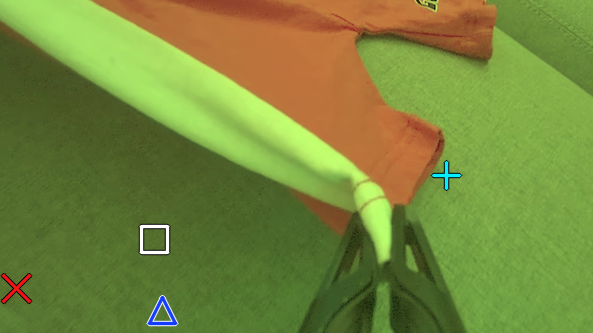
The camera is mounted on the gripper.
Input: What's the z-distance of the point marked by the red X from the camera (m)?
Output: 0.159
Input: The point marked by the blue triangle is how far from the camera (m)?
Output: 0.156
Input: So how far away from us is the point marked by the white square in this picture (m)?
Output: 0.170
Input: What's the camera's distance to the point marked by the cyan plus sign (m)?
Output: 0.205
